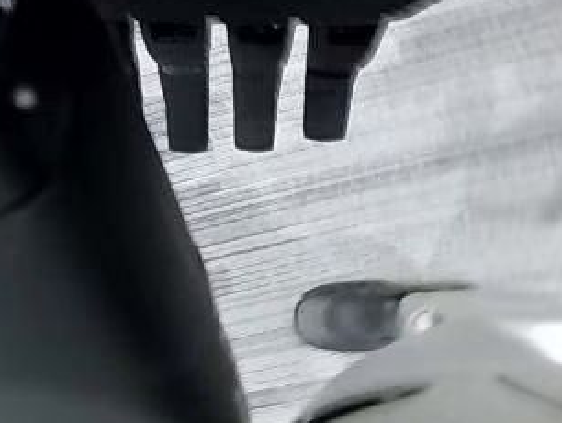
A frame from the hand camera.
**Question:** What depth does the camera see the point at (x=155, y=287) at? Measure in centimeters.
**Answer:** 7.6

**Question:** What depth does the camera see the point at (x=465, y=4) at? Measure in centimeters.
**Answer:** 58.2

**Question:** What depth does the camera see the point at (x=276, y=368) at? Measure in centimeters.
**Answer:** 57.3

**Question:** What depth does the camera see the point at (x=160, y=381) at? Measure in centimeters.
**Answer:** 8.2

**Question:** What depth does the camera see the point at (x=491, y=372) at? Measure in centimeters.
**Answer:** 16.4

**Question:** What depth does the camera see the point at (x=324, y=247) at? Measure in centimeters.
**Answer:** 58.2

